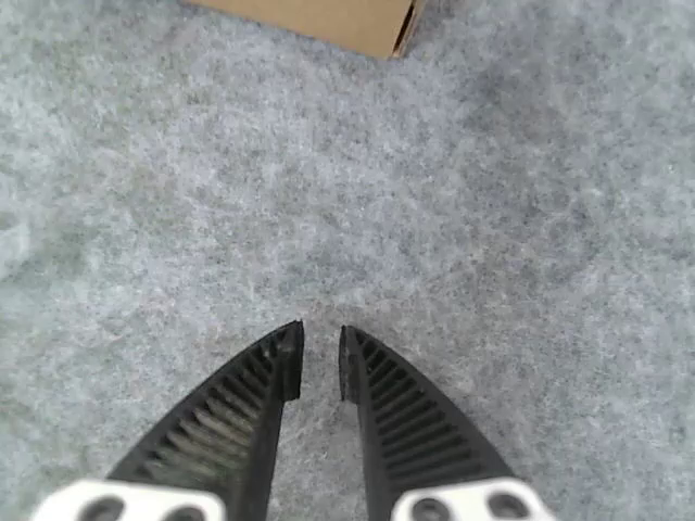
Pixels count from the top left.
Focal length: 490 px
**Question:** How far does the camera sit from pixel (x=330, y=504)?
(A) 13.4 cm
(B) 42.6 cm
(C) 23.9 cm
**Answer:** A

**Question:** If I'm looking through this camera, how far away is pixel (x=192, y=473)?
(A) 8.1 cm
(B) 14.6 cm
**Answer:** A

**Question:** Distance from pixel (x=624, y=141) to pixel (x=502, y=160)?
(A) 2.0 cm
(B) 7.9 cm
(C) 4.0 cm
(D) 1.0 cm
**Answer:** C

